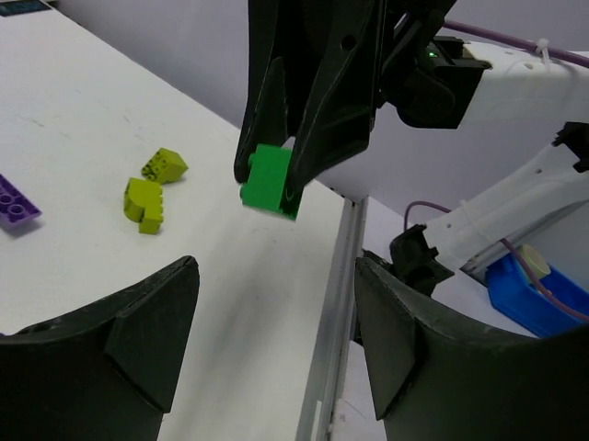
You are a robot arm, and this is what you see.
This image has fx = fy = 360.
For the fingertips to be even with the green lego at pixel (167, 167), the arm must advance 0.29 m.
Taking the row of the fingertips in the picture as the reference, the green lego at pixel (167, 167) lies above it.
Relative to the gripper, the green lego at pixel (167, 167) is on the left.
